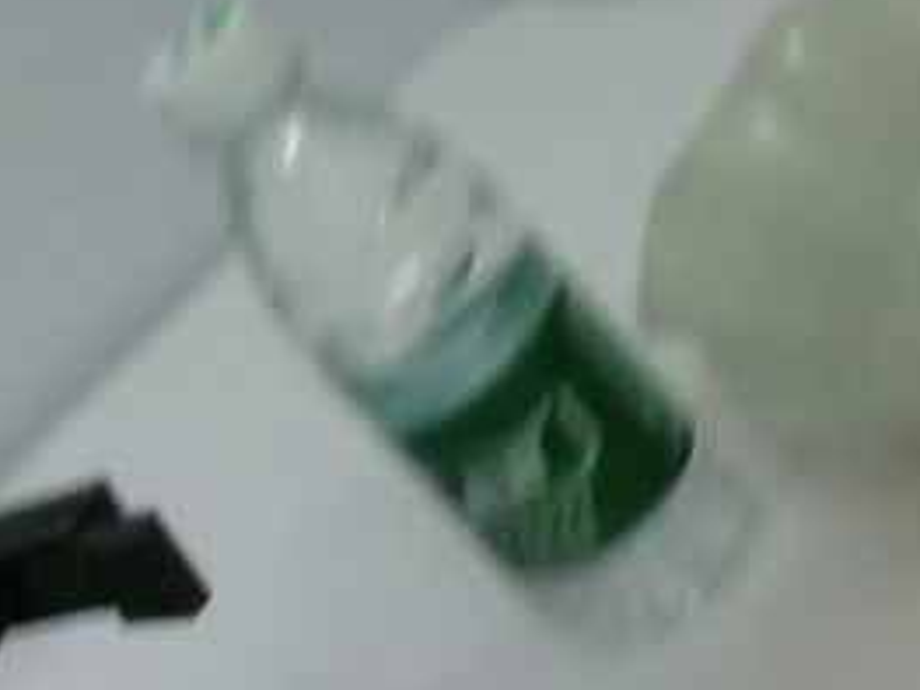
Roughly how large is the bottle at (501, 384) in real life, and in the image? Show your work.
Real span ~ 17.8 cm
Opposite edges: (189, 27), (696, 607)
Span in pixels = sqrt((696 - 189)**2 + (607 - 27)**2) = 770 px
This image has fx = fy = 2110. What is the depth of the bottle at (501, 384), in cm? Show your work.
Depth = focal length * real span / span in pixels = 2110 * 17.8 / 770 = 48.8 cm
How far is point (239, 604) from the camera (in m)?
0.652
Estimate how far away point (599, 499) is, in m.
0.474
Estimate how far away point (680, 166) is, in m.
0.547
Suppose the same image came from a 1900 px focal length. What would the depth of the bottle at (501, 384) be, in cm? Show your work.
Depth = focal length * real span / span in pixels = 1900 * 17.8 / 770 = 43.9 cm
